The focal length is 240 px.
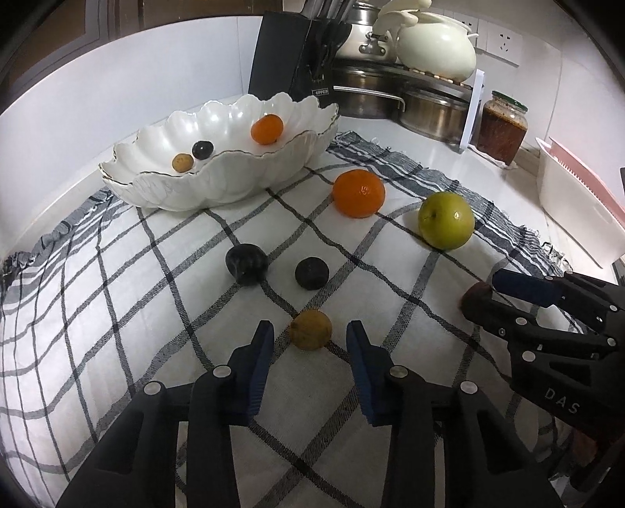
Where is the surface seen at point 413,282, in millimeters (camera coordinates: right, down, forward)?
(73, 12, 160)

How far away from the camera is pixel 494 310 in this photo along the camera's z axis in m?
0.106

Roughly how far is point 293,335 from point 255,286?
5.2 centimetres

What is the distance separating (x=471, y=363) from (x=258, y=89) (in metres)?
0.474

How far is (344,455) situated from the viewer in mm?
91

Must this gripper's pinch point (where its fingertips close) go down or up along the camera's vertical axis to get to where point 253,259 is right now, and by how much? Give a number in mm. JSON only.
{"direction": "up", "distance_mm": 39}

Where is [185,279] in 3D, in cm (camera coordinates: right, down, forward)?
(-9.2, 1.0, 16.2)

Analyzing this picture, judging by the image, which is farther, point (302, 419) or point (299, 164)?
point (299, 164)

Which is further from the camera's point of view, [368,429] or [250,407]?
[368,429]

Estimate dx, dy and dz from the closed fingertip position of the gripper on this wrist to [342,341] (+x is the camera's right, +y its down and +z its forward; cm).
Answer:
(1.9, 0.9, 0.3)

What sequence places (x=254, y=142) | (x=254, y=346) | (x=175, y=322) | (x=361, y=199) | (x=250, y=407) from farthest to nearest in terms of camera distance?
(x=254, y=142), (x=361, y=199), (x=175, y=322), (x=254, y=346), (x=250, y=407)

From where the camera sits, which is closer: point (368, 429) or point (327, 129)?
point (368, 429)

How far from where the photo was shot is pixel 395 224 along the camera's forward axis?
202 millimetres

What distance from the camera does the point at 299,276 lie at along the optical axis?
15.4 cm

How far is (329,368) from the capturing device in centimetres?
12.3

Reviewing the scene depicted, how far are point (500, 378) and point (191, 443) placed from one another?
6.65 inches

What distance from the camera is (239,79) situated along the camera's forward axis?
367 mm

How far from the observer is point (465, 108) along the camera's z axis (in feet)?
0.991

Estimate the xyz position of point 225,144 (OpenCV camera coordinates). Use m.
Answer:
(-0.125, -0.178, 0.307)

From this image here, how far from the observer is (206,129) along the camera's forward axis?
1.020ft

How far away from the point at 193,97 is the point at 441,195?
438 mm

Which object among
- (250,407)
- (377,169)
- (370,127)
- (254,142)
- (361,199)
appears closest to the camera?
(250,407)

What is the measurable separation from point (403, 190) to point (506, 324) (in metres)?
0.184

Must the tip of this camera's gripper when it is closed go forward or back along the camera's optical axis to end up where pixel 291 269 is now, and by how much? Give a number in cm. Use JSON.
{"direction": "forward", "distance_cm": 3.8}

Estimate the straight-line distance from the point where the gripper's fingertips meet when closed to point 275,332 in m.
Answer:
0.022

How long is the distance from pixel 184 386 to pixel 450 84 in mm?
492

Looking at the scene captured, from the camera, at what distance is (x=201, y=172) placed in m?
0.145
